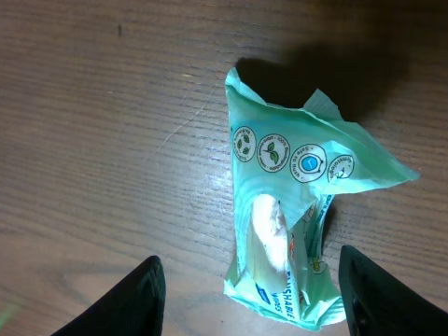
Input: aligned with the mint-green packet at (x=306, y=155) within 2 centimeters?
Output: no
Input: How far is it, along the gripper's heading, from the fingertips to the mint-green packet?
Output: 2.6 centimeters
